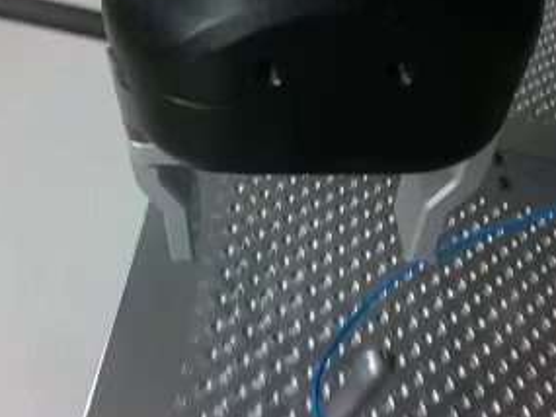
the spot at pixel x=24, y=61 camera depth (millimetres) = 544
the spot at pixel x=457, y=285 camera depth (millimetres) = 441
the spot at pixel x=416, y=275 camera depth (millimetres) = 434
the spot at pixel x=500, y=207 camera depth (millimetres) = 502
